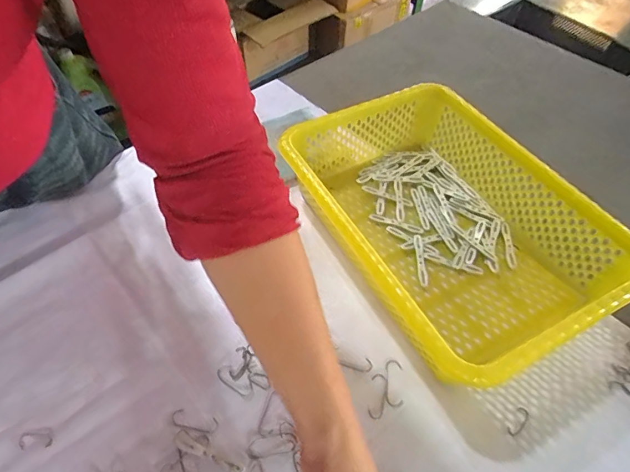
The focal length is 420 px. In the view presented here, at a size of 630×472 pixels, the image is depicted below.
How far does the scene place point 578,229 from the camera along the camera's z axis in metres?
0.475

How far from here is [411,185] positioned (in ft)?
1.884

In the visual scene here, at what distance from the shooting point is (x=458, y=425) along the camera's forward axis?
15.59 inches

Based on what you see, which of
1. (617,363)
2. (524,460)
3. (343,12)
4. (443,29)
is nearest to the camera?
(524,460)

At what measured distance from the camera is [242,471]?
0.361 metres

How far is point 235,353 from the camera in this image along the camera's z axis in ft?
1.399

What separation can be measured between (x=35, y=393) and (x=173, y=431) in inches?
5.85

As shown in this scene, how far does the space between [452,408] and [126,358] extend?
32.6cm

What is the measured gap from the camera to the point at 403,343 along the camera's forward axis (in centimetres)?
43.9

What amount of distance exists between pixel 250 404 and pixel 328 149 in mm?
332

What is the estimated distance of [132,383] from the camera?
0.402 m

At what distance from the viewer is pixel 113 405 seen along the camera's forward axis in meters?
0.388

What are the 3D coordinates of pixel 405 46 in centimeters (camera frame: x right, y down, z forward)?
(17.7, -37.5, 84.7)

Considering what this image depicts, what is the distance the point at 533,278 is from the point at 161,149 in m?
0.446

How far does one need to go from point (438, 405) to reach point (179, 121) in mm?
344

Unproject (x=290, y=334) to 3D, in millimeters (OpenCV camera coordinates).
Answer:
(-16, 61, 260)

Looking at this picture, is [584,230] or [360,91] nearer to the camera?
[584,230]

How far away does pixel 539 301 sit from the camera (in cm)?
48.6

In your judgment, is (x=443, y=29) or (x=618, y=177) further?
(x=443, y=29)

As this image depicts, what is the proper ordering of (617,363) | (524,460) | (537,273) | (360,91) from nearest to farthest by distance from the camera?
(524,460) < (617,363) < (537,273) < (360,91)

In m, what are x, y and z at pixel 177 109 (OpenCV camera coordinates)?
(-0.078, -0.071, 0.235)

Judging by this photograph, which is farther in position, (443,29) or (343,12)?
(343,12)

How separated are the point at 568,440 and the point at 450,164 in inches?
14.03
